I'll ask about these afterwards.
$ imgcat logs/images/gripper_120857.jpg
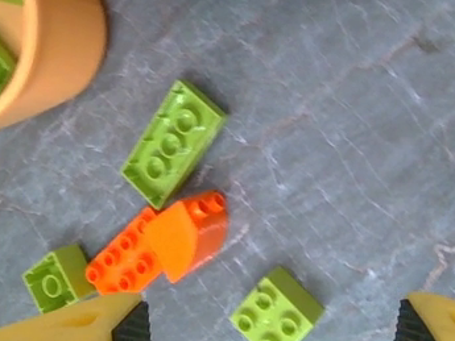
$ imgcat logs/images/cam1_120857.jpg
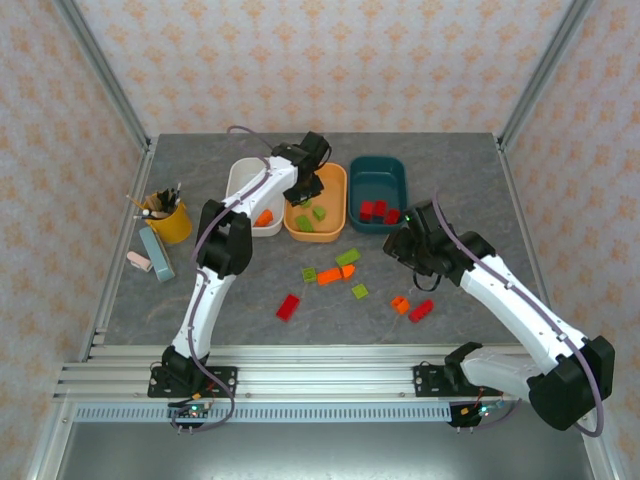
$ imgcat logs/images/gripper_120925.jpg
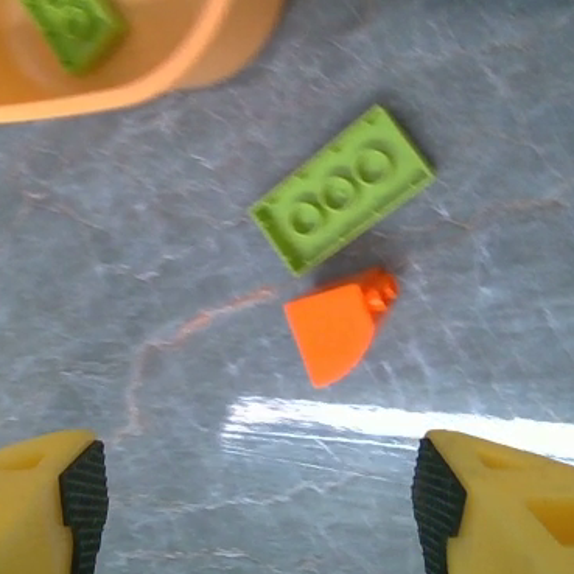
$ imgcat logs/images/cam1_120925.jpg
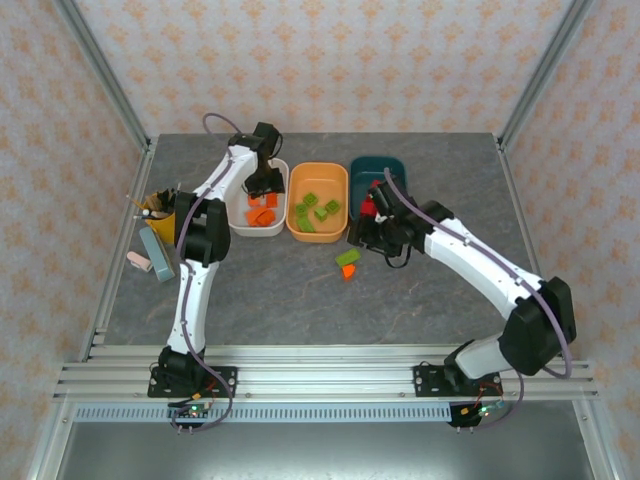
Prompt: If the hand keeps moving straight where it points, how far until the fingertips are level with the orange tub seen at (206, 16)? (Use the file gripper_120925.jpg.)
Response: approximately 4.5 inches

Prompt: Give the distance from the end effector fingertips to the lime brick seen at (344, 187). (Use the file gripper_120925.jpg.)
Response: approximately 5.6 inches

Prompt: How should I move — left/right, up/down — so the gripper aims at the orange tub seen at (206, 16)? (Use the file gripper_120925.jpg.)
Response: 0.6 inches to the left and 2.0 inches up

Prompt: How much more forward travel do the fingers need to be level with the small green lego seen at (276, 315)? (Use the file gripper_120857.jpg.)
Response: approximately 4.3 inches

